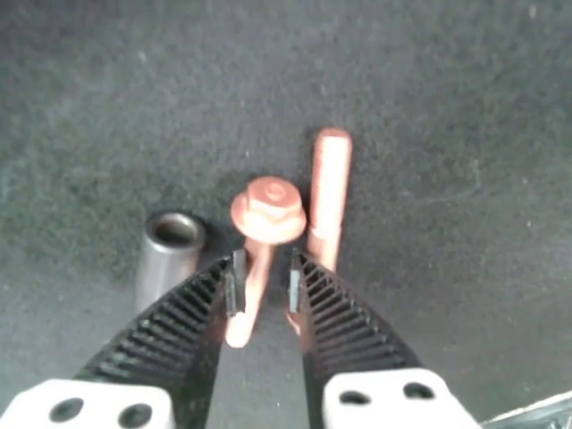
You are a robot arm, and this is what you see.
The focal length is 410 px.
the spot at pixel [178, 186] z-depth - 12.1 centimetres.
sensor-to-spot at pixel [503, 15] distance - 9.7 centimetres.
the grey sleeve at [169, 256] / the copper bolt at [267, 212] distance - 3.3 centimetres.
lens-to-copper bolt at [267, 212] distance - 11.6 centimetres.
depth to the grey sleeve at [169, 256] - 12.2 centimetres.
